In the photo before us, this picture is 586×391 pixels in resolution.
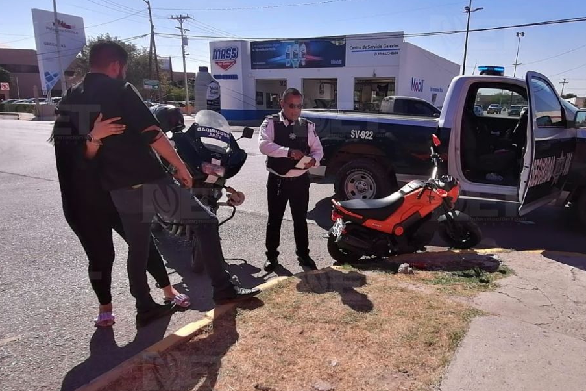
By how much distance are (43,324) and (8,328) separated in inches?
8.4

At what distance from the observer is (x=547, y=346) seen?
2.47 meters

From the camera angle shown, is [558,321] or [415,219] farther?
[415,219]

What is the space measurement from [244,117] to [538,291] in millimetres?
31069

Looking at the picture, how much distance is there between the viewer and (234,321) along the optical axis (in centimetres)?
296

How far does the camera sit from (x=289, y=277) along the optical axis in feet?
12.1

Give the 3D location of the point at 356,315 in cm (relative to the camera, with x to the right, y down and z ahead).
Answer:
(46, 85, 294)

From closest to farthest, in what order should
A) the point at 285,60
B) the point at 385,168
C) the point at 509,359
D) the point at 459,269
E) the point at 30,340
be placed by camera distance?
the point at 509,359 → the point at 30,340 → the point at 459,269 → the point at 385,168 → the point at 285,60

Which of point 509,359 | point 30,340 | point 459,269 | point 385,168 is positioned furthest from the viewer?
point 385,168

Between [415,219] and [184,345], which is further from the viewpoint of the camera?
[415,219]

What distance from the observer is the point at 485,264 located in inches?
150

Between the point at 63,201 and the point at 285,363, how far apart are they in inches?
70.8

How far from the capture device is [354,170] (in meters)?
5.77

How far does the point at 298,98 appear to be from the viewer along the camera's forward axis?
3.82 m

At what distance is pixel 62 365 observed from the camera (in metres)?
2.77

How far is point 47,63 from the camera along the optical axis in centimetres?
3869

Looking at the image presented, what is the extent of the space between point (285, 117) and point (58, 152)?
188cm

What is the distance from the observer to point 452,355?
7.93 feet

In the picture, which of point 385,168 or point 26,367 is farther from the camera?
point 385,168

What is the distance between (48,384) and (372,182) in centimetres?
421

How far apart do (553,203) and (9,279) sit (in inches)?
237

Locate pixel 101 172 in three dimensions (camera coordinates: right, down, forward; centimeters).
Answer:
(-123, -16, 281)

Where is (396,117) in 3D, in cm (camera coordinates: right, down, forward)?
(154, -115, 590)
